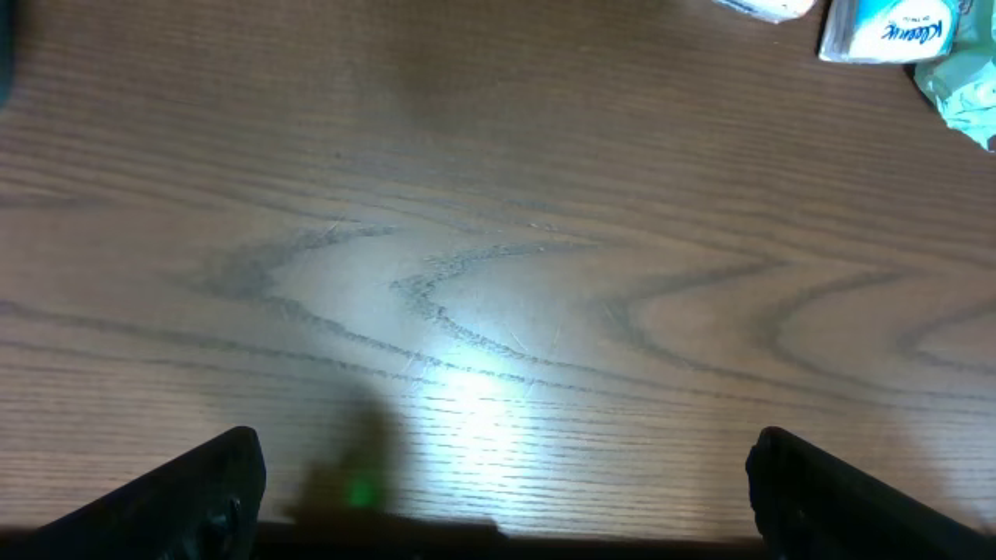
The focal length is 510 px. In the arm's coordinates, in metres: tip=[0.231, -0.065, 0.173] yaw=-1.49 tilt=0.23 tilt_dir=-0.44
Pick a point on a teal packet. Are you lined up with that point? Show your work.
Teal packet: pixel (956, 78)
Spot straight below the gripper: (460, 255)
Error right in the image ~ 0.229 m
Error up in the image ~ 0.091 m
Image right, in the arm's axes = (cos(yaw), sin(yaw)) = (cos(-1.49), sin(-1.49)) = (0.081, -0.997)
Image up, in the arm's axes = (-sin(yaw), cos(yaw)) = (0.997, 0.081)
Move = error right * image right + error up * image up = 0.229 * (0.081, -0.997) + 0.091 * (0.997, 0.081) = (0.109, -0.221) m
Target = tip + move = (0.231, -0.065) + (0.109, -0.221) = (0.340, -0.286) m
Distance to move = sqrt(0.109**2 + (-0.221)**2) = 0.246 m
Lined up (within 0.02 m)? 0.246 >= 0.02, so no
